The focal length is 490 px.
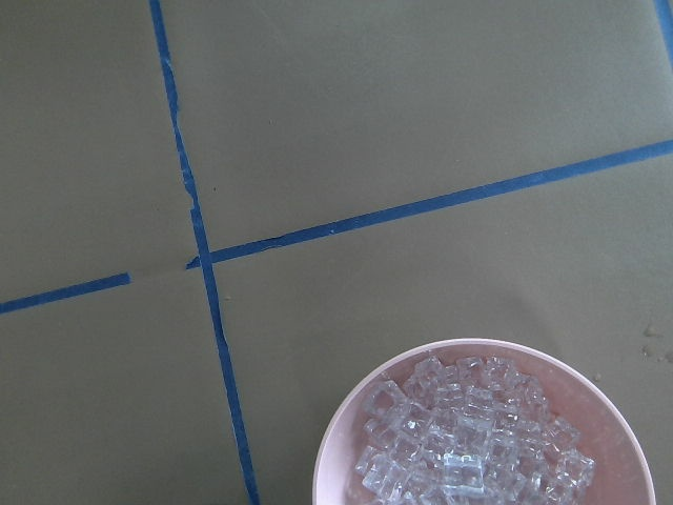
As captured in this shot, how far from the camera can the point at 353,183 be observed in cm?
40.9

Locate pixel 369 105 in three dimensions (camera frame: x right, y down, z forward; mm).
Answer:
(27, -122, 408)

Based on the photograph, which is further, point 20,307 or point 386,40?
point 20,307

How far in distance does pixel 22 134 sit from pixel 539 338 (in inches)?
19.41

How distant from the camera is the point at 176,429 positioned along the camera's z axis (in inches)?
16.76

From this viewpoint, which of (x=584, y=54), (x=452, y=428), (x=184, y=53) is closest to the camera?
(x=452, y=428)

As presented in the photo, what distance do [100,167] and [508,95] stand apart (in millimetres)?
360

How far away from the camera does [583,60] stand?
1.263 ft

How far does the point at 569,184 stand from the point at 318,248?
208mm

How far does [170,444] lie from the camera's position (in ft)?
1.398

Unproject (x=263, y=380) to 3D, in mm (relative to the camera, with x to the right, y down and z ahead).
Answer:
(-64, 111, 416)

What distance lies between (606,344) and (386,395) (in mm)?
178

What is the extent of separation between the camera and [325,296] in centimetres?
41.0

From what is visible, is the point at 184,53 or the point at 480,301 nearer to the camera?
the point at 480,301

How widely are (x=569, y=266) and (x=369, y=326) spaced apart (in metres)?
0.166

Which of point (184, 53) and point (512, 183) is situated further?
point (184, 53)

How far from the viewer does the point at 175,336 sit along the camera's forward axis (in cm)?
42.8

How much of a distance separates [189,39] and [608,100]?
35.5cm

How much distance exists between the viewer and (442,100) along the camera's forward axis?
0.400 meters

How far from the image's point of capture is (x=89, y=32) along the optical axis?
446 millimetres

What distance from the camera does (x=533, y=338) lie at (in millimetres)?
386

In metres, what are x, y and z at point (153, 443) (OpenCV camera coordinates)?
(-0.163, 0.170, 0.428)

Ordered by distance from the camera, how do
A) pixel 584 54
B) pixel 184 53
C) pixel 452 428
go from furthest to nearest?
1. pixel 184 53
2. pixel 584 54
3. pixel 452 428
